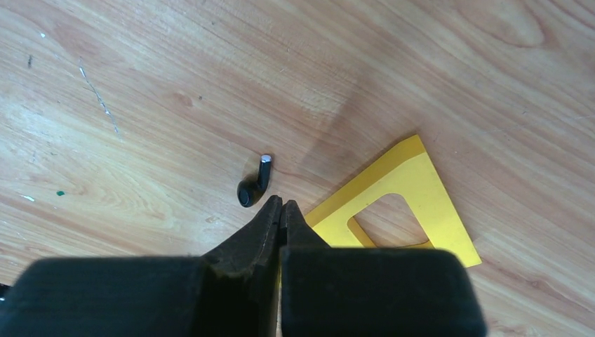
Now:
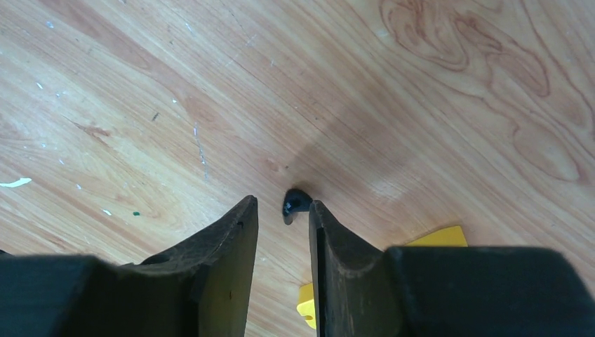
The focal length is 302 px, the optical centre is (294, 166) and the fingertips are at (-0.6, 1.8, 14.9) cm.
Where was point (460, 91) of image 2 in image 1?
out of view
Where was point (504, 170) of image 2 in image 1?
[454, 48]
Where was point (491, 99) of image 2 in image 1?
out of view
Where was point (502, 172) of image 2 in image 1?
[452, 51]
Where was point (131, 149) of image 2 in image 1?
[21, 111]
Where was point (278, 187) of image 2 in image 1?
[199, 126]
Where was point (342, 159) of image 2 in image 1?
[259, 72]
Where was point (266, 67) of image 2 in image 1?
out of view
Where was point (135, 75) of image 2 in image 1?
out of view
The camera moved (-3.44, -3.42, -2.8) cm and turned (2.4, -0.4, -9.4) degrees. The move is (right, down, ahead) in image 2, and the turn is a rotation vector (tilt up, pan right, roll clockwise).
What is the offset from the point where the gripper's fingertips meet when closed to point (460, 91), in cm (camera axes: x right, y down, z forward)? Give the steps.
Match in image 1: out of view, so can't triangulate
Estimated depth ≈ 13.5 cm
Right of the camera = (x − centre x) × depth ÷ focal length = (460 − 294) × 13.5 ÷ 302 = 7.4 cm
Down from the camera = (y − centre y) × depth ÷ focal length = (91 − 166) × 13.5 ÷ 302 = -3.4 cm
From the fingertips = (right, down, depth) − fingertips = (7.4, -3.4, 13.5) − (-0.6, 1.8, 14.9) = (8.0, -5.2, -1.4) cm
Between the fingers? no
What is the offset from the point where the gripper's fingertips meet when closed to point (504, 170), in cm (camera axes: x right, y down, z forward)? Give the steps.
Match in image 1: (454, 48)
Lens distortion: small
Corrected for the turn = (454, 48) rotated by (-2.4, 0.4, 9.4) degrees = (470, 89)
Shift in y = 89 − 170 = -81 px
Pixels from centre = 89 − 166 = -77 px
Depth = (focal length × move down − pixels from centre × move ahead) ÷ shift = (302 × (-3.42) − (-77) × (-2.8)) ÷ (-81) = (-1032.84 − 215.6) ÷ (-81) = -1248.44 ÷ (-81) = 15.4 cm
Right of the camera ≈ 10.9 cm
Down from the camera ≈ 0.2 cm
From the fingertips = (right, down, depth) − fingertips = (10.9, 0.2, 15.4) − (-0.6, 1.8, 14.9) = (11.5, -1.6, 0.5) cm
Between the fingers? no
